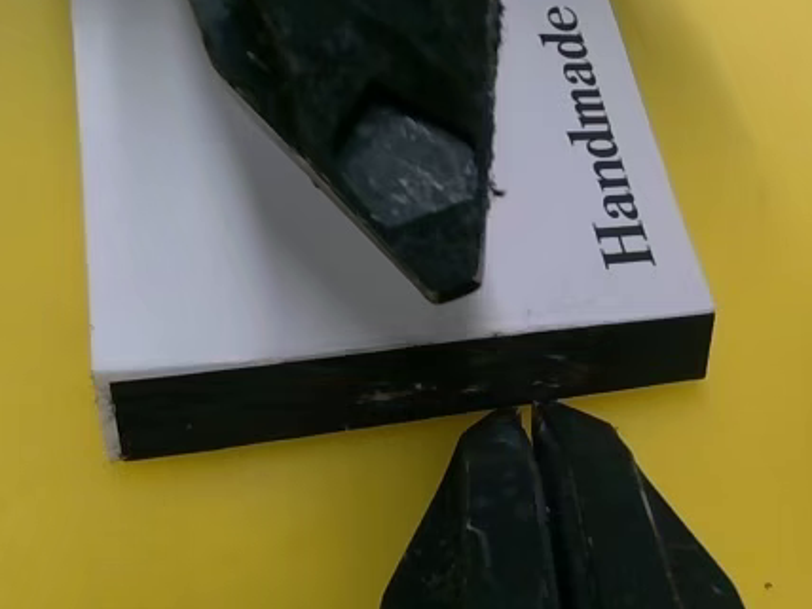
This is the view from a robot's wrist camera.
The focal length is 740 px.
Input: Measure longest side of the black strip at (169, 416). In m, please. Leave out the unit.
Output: 0.081
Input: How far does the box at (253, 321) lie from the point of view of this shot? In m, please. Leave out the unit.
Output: 0.090
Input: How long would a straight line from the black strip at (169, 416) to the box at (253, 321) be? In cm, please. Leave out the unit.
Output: 1.5
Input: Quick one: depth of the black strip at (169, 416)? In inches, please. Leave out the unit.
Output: 3.5
